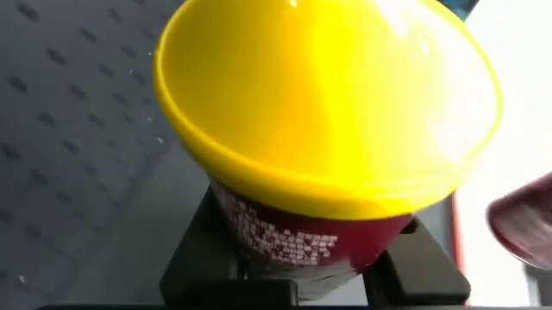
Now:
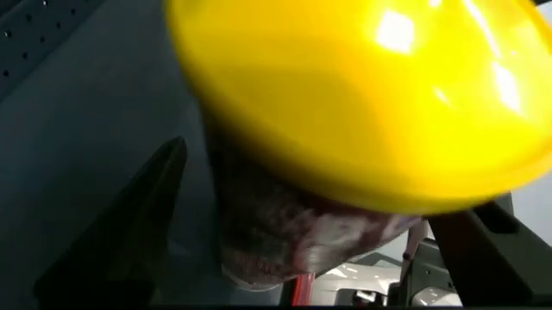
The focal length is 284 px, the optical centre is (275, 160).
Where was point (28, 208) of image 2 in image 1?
out of view
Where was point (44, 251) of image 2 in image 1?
out of view
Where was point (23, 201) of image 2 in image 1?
out of view
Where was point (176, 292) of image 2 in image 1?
out of view
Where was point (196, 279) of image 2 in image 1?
out of view
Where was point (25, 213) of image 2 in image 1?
out of view
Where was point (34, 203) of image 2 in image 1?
out of view
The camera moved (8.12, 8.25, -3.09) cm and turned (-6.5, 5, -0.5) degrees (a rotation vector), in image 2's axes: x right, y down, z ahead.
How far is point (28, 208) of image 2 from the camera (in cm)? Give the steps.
Same point in image 1: out of view, so can't triangulate
Depth by eye ≈ 21.9 cm
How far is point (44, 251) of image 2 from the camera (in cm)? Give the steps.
Same point in image 1: out of view, so can't triangulate
Depth by eye ≈ 20.6 cm
